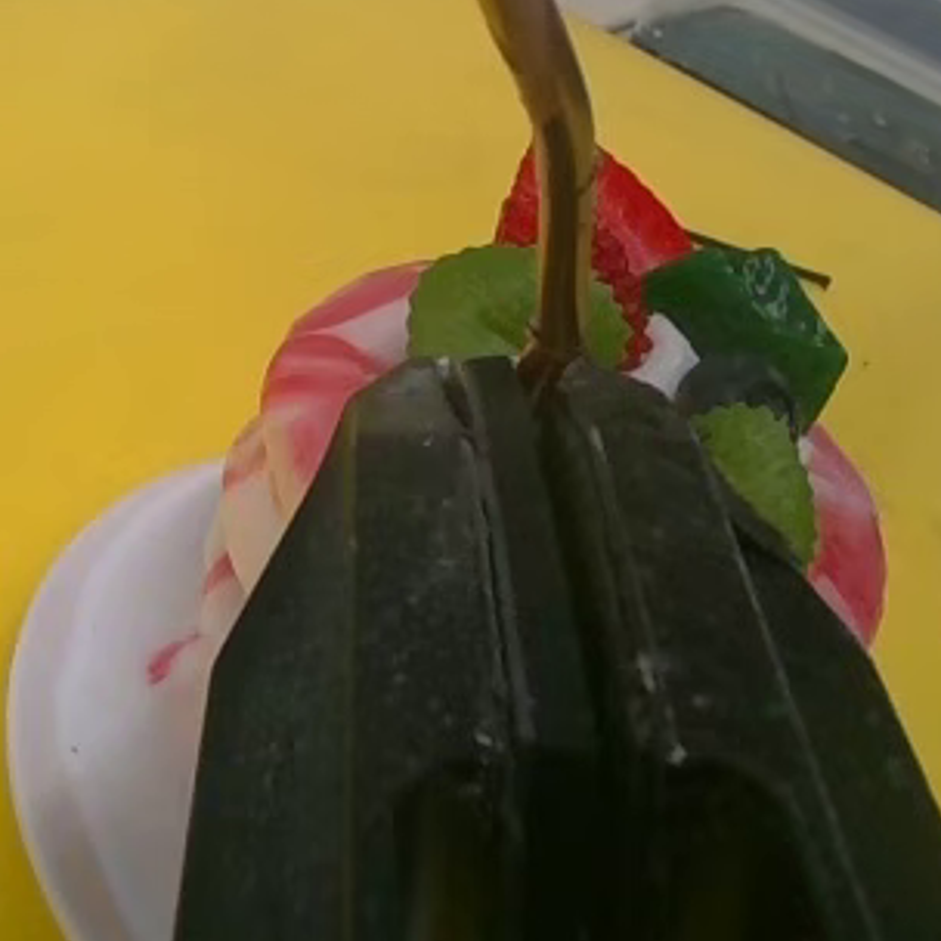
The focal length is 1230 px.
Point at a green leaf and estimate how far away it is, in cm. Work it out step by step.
Location: (747, 437)
Opposite edges: (724, 406), (815, 543)
Apparent size = sqrt((815 - 724)^2 + (543 - 406)^2) = 164 px
Actual size ≈ 1.6 cm
Distance from the camera = focal length * actual size / apparent size = 1230 * 1.6 / 164 = 12.0 cm
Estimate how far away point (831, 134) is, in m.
0.469
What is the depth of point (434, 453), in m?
0.070
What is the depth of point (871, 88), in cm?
45.4
